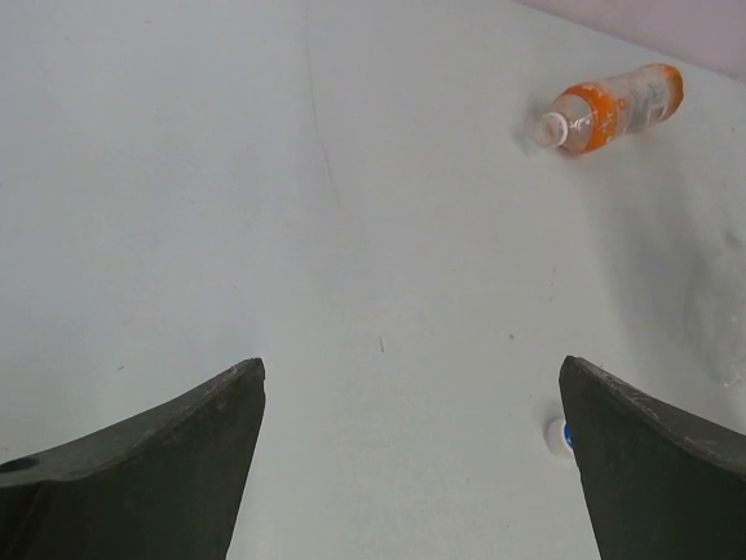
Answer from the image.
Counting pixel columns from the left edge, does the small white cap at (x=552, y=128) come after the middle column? Yes.
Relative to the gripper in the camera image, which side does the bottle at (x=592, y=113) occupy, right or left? Right.
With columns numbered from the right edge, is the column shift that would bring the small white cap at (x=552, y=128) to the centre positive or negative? Positive.
